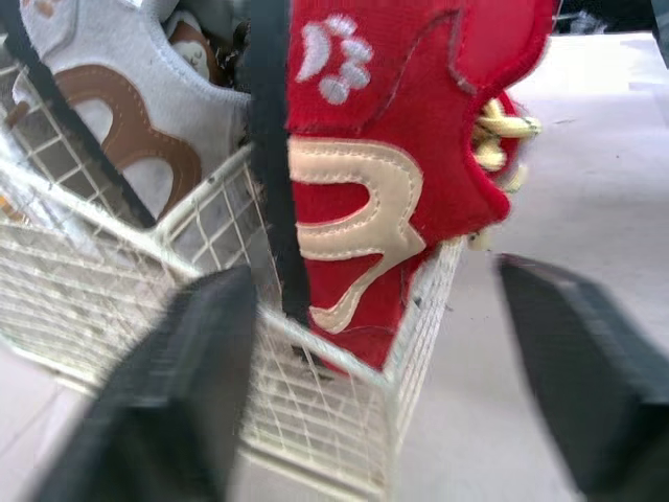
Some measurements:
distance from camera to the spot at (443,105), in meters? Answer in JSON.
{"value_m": 0.09}
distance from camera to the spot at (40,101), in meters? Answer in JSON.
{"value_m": 0.14}
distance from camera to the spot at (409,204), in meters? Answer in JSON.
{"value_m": 0.11}
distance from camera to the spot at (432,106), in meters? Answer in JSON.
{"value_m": 0.09}
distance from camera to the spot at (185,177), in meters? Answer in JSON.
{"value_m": 0.15}
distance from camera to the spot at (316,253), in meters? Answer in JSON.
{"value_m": 0.12}
